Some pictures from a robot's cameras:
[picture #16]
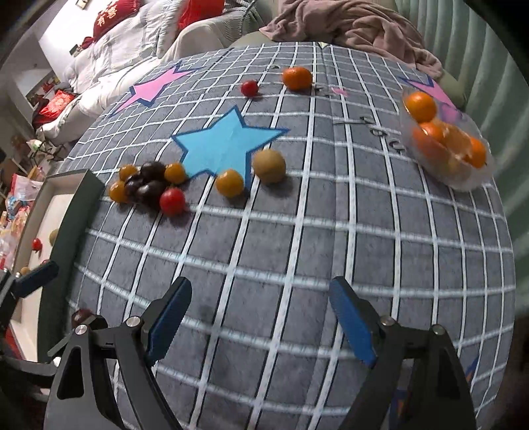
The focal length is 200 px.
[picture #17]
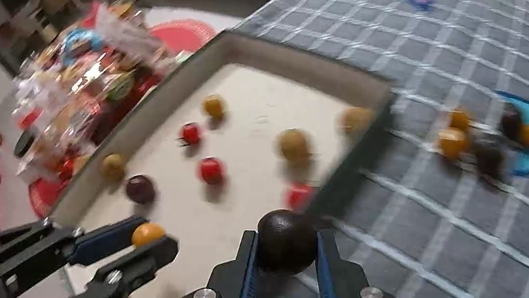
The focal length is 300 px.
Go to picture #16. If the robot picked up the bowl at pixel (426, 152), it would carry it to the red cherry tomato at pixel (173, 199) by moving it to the left in the frame.
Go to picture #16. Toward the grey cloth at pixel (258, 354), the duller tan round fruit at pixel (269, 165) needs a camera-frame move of 1 centimetre left, 12 centimetres down and 4 centimetres back.
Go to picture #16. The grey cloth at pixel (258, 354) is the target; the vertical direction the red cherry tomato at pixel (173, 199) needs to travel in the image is down.
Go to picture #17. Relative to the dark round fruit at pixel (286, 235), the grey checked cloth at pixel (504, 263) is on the right in the image.
